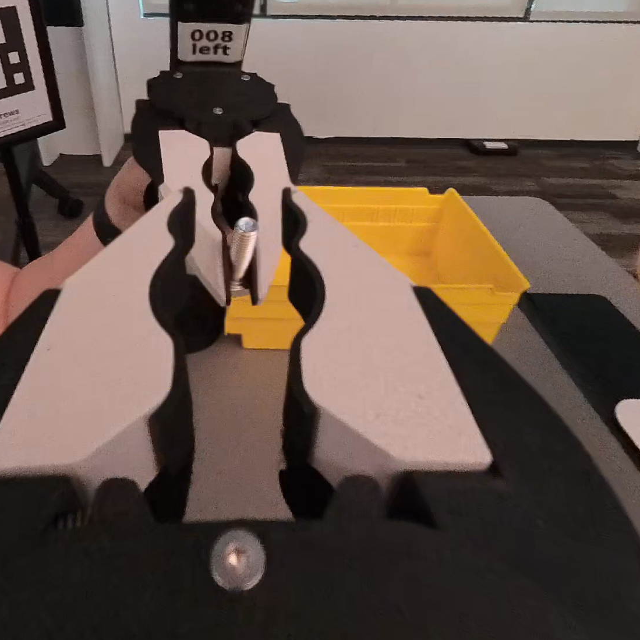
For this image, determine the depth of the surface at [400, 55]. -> Roughly 267.2 cm
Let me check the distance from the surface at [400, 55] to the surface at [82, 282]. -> Roughly 307.7 cm
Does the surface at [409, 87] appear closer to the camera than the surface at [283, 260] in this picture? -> Nope
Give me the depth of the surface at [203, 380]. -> Roughly 48.4 cm
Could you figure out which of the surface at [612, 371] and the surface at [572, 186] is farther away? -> The surface at [572, 186]
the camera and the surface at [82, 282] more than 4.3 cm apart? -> Yep
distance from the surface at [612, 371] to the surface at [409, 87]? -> Roughly 270.9 cm
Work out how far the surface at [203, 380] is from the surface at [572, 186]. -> Roughly 281.3 cm
